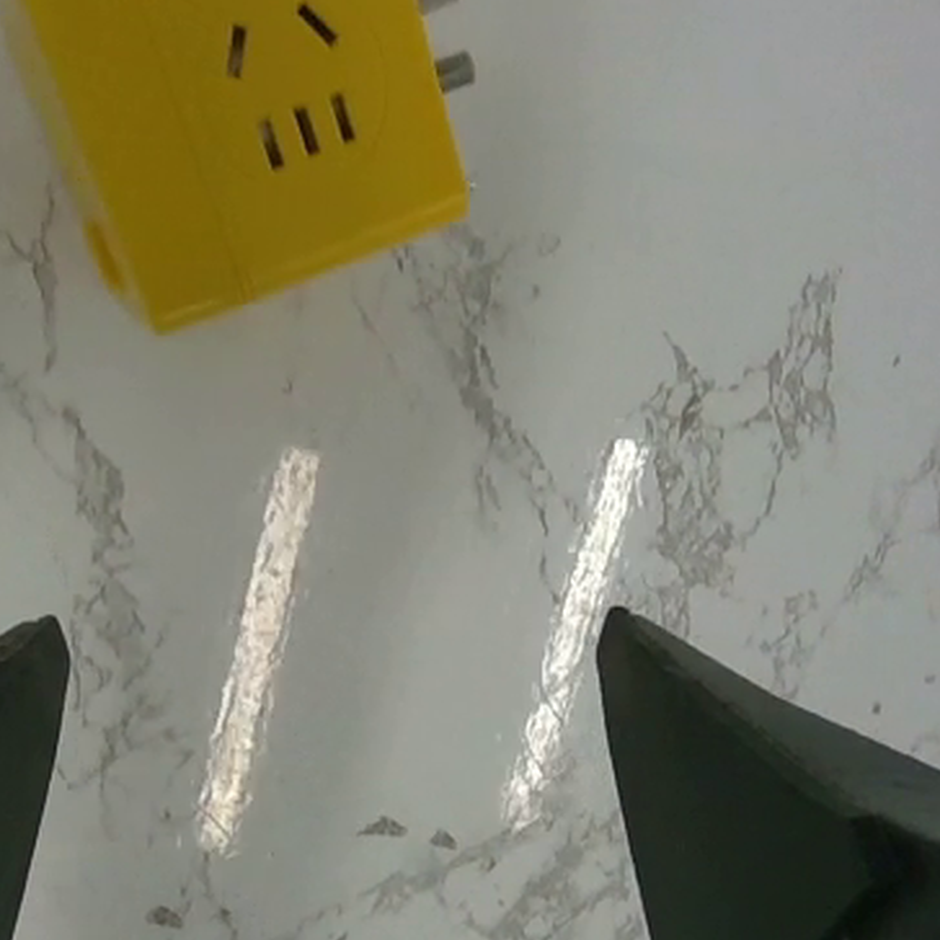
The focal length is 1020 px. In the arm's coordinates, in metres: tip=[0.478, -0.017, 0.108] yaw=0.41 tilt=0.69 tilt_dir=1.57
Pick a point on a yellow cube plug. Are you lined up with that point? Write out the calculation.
Yellow cube plug: at (236, 99)
Going straight down, the gripper lands at: (207, 501)
Error right in the image ≈ -0.005 m, after correcting for the viewing angle (in raw pixels, the point is right of the landing spot)
Error up in the image ≈ 0.079 m
Image right, in the arm's axes = (cos(yaw), sin(yaw)) = (cos(0.41), sin(0.41)) = (0.917, 0.399)
Image up, in the arm's axes = (-sin(yaw), cos(yaw)) = (-0.399, 0.917)
Move = error right × image right + error up × image up = -0.005 × (0.917, 0.399) + 0.079 × (-0.399, 0.917) = (-0.036, 0.070) m
Goal = tip + move = (0.478, -0.017) + (-0.036, 0.070) = (0.442, 0.053) m
Length of the move = √((-0.036)² + 0.070²) = 0.079 m
Lined up (within 0.02 m)? 0.079 ≥ 0.02, so no
